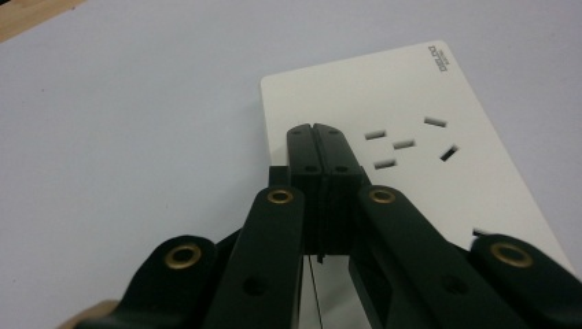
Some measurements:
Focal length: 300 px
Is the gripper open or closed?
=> The gripper is closed, with its two fingertips together.
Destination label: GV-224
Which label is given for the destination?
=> The destination label is GV-224.
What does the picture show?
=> A black gripper is held over a white slotted panel that looks like a wall socket plate or power strip, on a pale surface.
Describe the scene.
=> A black gripper with brass-colored rings at its joints reaches over a white rectangular panel with several dark slots. The panel lies on a plain pale surface, and a bit of light wood shows in the top left corner.
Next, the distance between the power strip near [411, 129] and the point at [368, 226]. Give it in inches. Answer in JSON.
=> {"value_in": 2.7}
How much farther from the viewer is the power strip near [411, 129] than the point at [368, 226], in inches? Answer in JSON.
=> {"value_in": 2.1}
